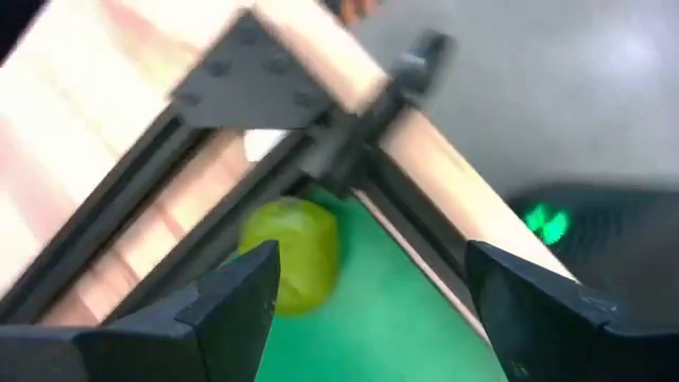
depth of the yellow-green fruit at (293, 222) (centimeters): 14.1
the yellow-green fruit at (293, 222) left or right of hand: left
